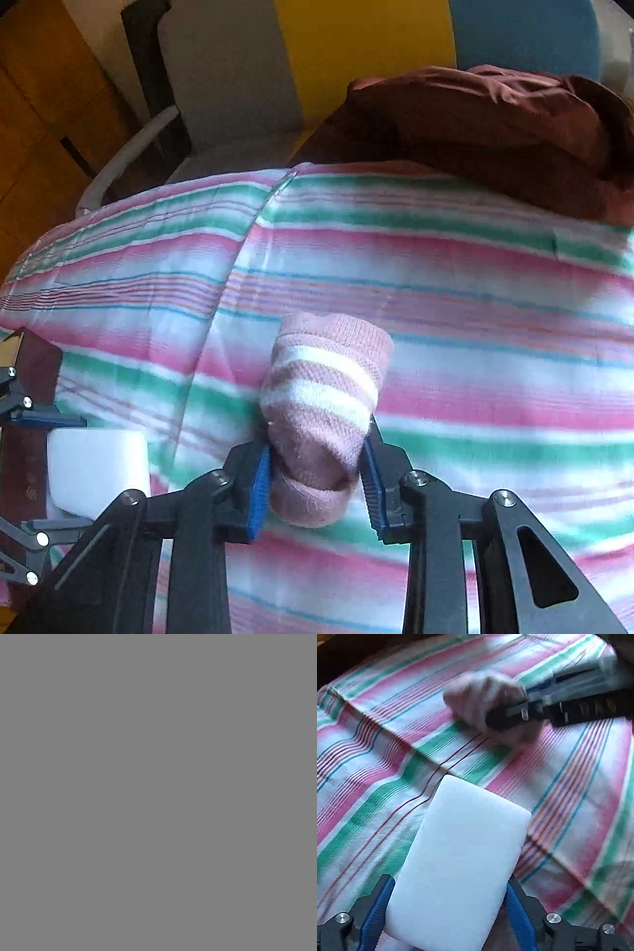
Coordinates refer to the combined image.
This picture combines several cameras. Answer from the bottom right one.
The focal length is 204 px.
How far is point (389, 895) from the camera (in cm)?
10.5
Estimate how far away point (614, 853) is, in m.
0.148
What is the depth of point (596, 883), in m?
0.141
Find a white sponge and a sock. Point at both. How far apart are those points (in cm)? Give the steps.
White sponge: at (462, 863), depth ≈ 10.6 cm
Sock: at (478, 697), depth ≈ 15.7 cm
Offset across the image ≈ 13.6 cm
Depth offset = 15.7 - 10.6 = 5.1 cm
Total distance = √(offset across the image² + depth offset²) = √(13.6² + 5.1²) = 14.5 cm
